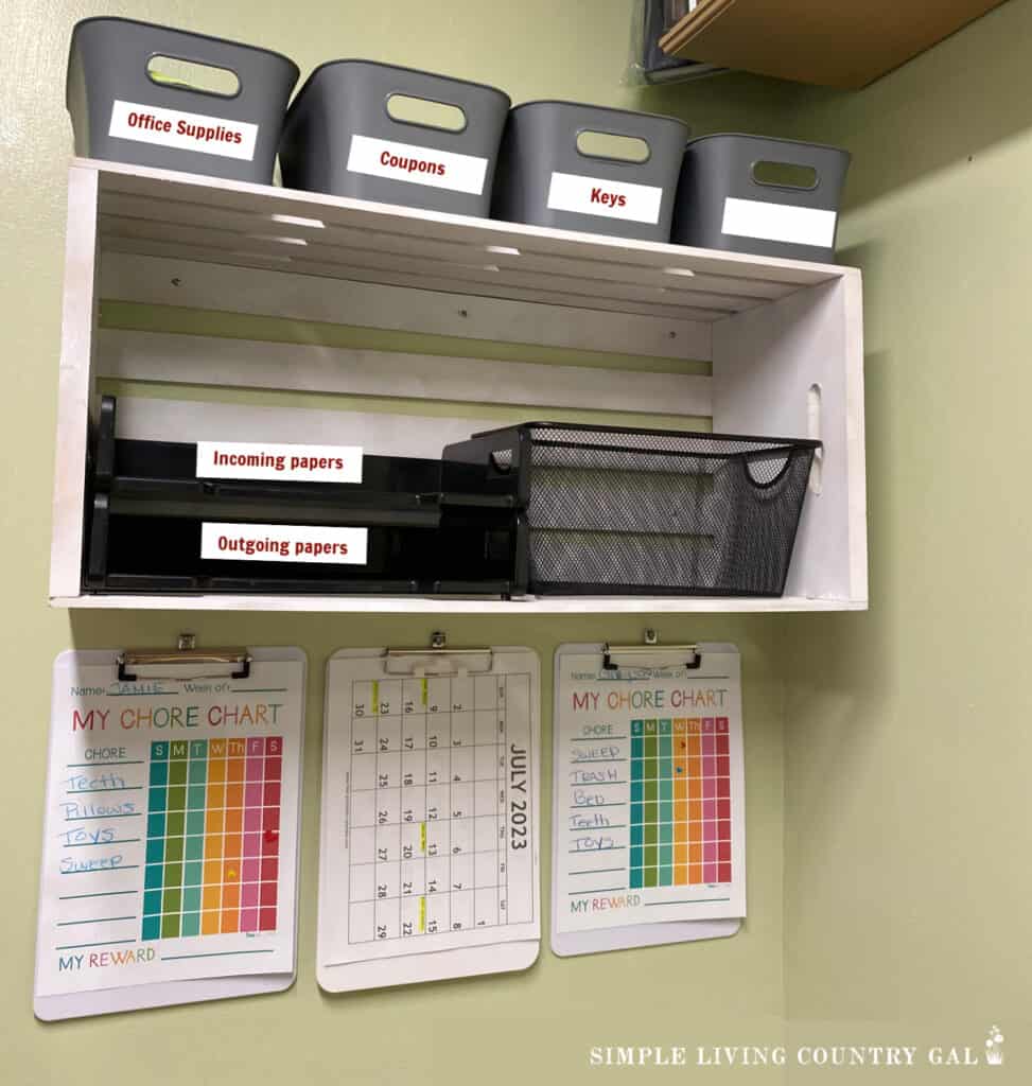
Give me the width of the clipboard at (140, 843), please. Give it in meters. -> 0.22 metres
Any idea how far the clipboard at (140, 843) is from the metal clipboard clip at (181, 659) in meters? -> 0.16 metres
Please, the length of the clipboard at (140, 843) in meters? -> 0.32 metres
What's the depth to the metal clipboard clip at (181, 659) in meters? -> 1.32 metres
